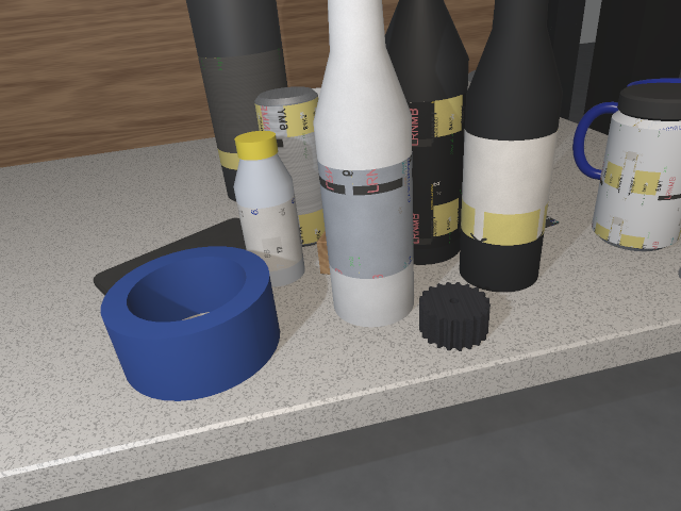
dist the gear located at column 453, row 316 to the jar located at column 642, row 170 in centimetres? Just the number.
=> 19.2
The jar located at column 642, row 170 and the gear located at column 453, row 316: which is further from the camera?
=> jar
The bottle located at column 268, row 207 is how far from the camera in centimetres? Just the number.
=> 36.5
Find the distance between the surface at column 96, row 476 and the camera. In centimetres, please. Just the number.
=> 27.6
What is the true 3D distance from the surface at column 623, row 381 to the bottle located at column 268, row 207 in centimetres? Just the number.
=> 103.3
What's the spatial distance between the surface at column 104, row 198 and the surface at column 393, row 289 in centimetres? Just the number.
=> 43.9
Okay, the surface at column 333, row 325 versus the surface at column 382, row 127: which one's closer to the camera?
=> surface at column 382, row 127
